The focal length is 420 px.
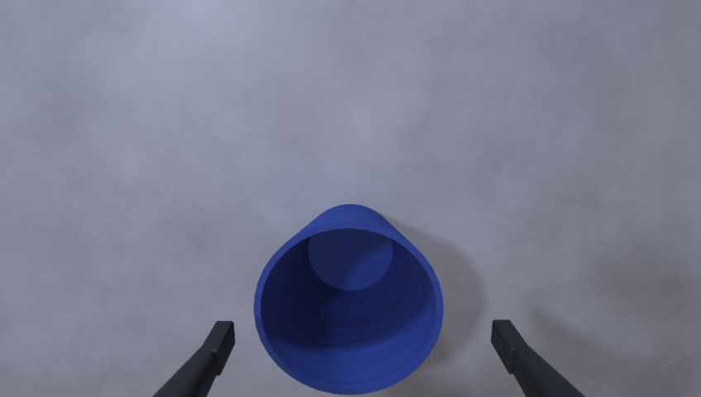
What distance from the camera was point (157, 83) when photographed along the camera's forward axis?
23.9 cm

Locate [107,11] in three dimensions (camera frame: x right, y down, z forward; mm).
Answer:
(-134, -104, 231)

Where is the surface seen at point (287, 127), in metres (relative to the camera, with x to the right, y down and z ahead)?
(-0.037, -0.041, 0.244)

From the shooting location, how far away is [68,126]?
245mm

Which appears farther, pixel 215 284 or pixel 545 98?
pixel 215 284

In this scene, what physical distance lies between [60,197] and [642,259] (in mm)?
361

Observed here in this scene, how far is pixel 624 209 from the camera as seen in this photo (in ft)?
0.829

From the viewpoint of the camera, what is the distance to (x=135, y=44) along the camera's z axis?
234mm

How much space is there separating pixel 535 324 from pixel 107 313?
0.278 metres

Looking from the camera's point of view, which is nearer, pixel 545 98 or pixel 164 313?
pixel 545 98

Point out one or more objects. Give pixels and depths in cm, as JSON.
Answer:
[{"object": "cup", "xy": [348, 303], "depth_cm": 24.9}]

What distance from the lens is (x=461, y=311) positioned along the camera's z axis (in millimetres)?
269

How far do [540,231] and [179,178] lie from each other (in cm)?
22.2

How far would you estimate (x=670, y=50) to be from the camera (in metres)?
0.232

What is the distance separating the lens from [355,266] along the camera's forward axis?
259mm

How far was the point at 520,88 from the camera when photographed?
237 mm

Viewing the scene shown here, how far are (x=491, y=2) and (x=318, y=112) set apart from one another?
0.112 metres
